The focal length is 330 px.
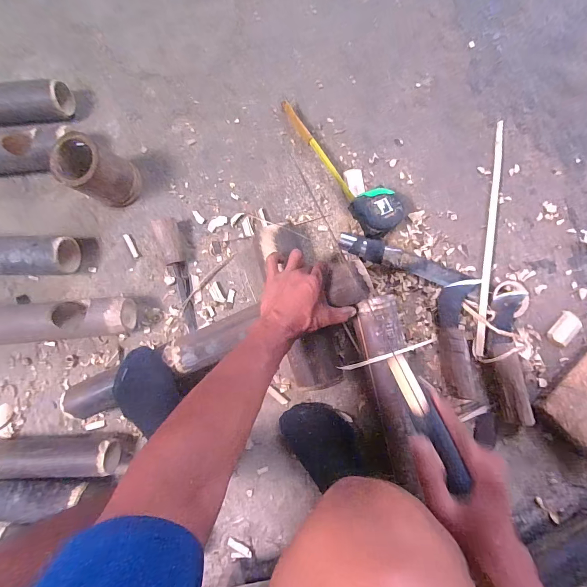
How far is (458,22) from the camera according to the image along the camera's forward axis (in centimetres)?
62.5

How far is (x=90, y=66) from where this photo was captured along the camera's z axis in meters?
0.647

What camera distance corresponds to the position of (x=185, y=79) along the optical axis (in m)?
0.640

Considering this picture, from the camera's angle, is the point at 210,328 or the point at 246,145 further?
the point at 246,145

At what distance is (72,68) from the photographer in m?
0.648

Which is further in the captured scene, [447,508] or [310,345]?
[310,345]

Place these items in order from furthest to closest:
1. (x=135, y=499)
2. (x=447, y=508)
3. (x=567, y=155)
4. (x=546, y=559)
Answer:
(x=567, y=155) > (x=546, y=559) > (x=447, y=508) > (x=135, y=499)

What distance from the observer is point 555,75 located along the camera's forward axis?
23.70 inches

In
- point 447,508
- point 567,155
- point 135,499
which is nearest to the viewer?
point 135,499

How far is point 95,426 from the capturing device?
1.983 ft

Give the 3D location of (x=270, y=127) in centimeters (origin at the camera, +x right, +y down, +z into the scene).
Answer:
(-4.4, -31.6, 62.7)

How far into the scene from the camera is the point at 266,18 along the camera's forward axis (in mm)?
641

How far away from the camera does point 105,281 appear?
624 millimetres

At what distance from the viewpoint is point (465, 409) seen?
0.552 m

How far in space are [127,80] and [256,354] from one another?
2.016 ft

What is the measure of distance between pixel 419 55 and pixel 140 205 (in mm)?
601

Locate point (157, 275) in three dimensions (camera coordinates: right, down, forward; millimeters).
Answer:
(-253, -33, 612)

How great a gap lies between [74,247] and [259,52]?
504mm

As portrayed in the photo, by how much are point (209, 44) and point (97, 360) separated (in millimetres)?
639

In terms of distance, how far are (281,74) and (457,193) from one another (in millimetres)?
401

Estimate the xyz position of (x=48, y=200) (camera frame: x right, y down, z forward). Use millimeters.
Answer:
(-476, -181, 641)

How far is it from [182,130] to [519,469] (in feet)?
2.775

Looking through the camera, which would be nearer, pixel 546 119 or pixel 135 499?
pixel 135 499
